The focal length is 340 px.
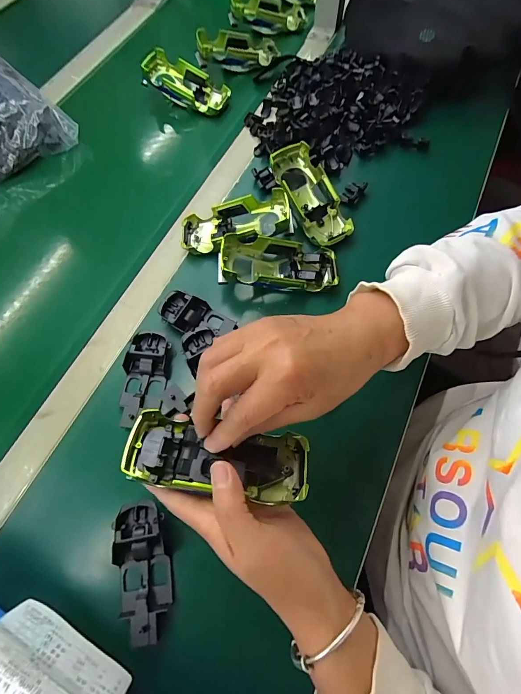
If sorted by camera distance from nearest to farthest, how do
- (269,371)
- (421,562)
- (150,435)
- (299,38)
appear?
(269,371) < (150,435) < (421,562) < (299,38)

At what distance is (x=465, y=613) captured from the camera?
0.231 meters

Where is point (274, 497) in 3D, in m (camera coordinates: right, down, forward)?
(0.010, 0.111, 0.252)

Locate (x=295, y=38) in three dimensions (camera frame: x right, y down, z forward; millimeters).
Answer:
(62, -556, 623)

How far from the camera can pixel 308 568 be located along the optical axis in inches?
8.48

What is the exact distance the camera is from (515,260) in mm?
258

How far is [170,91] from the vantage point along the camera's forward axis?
52.6 centimetres

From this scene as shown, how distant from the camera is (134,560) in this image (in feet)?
0.959

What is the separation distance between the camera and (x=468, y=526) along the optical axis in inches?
10.36

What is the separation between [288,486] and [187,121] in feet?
1.888

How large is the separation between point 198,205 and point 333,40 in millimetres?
420

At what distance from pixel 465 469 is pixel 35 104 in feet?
2.254

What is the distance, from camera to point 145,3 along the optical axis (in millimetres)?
664

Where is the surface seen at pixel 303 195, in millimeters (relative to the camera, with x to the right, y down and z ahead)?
(55, -197, 448)

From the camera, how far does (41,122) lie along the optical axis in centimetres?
48.2

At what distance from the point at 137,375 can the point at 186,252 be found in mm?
158

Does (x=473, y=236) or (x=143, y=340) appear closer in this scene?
(x=473, y=236)

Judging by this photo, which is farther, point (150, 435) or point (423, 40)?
point (423, 40)

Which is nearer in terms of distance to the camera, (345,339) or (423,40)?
(345,339)

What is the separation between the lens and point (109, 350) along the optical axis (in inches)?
15.13

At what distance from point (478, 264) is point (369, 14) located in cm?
52.8

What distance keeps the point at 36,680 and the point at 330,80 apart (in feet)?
2.261

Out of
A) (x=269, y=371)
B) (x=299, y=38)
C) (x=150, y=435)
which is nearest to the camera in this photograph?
(x=269, y=371)
